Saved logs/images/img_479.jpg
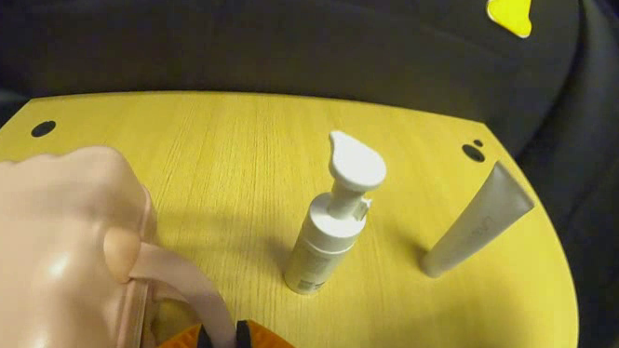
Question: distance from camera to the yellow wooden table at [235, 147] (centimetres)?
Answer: roughly 44.5cm

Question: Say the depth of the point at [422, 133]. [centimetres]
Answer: roughly 56.4cm

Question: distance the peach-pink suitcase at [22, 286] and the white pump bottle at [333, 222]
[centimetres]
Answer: roughly 19.4cm

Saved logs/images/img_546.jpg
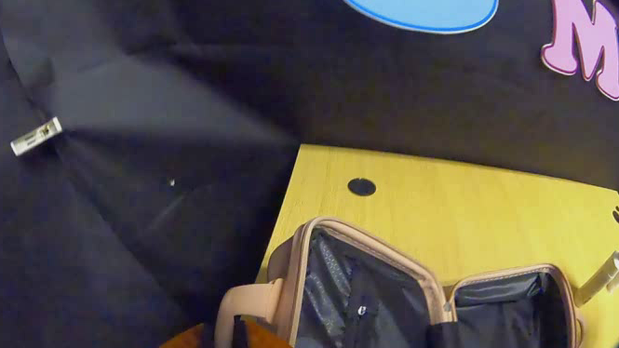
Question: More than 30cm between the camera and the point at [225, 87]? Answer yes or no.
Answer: yes

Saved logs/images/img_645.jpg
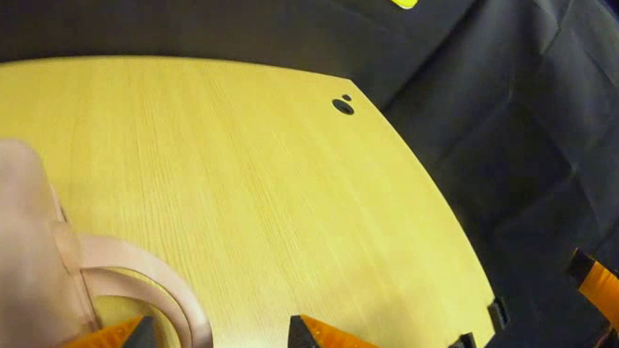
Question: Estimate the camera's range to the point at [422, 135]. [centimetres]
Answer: roughly 78.3cm

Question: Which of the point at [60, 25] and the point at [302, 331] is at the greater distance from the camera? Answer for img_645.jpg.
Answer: the point at [60, 25]

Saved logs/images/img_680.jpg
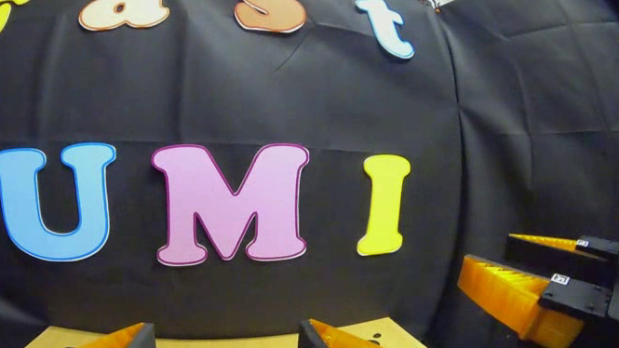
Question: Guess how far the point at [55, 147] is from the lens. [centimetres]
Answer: roughly 50.4cm

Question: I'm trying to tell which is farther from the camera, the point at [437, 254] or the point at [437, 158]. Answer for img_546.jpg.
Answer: the point at [437, 158]

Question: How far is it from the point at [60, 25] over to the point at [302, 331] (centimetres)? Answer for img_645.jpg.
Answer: roughly 56.6cm

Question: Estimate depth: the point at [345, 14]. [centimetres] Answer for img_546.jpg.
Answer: roughly 39.3cm

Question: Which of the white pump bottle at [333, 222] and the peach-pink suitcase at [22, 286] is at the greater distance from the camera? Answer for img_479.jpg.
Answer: the white pump bottle

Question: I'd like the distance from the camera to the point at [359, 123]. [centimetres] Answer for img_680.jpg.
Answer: roughly 77.0cm

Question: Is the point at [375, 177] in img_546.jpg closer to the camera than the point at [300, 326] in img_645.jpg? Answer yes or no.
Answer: no

